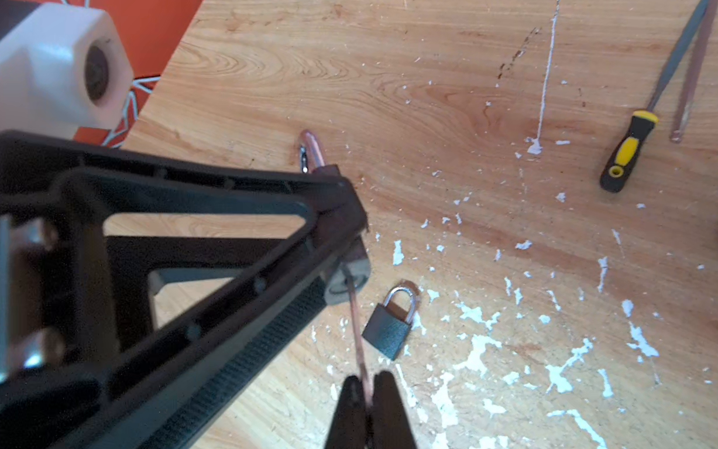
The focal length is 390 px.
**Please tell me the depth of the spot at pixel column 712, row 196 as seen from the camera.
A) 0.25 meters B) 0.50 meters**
A

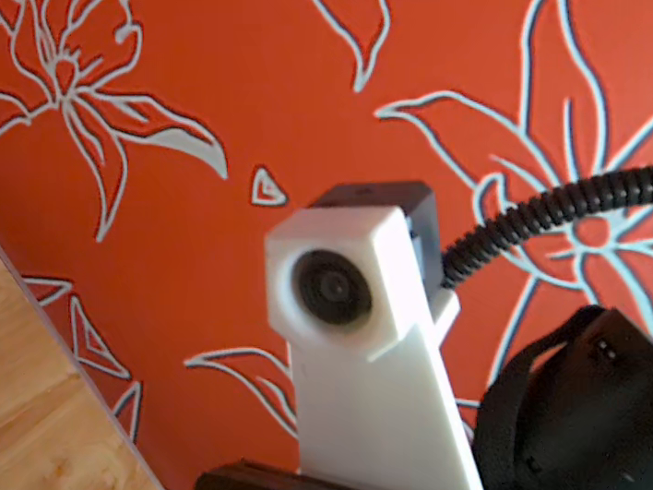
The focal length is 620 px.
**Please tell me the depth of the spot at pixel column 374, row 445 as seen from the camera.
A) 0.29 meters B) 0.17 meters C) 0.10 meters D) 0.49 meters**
B

